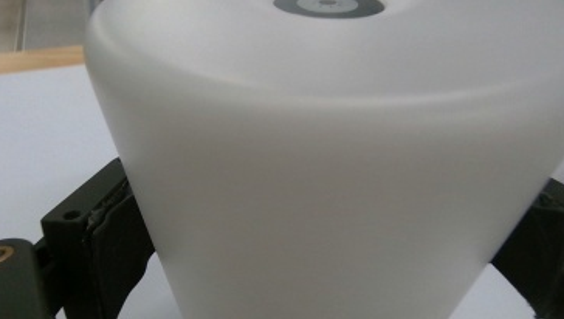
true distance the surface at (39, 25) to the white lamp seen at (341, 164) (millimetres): 2559
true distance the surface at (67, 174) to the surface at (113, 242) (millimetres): 147
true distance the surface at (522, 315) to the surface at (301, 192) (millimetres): 164
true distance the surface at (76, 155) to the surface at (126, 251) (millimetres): 156
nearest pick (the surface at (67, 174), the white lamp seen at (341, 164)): white lamp seen at (341, 164)
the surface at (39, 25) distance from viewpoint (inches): 78
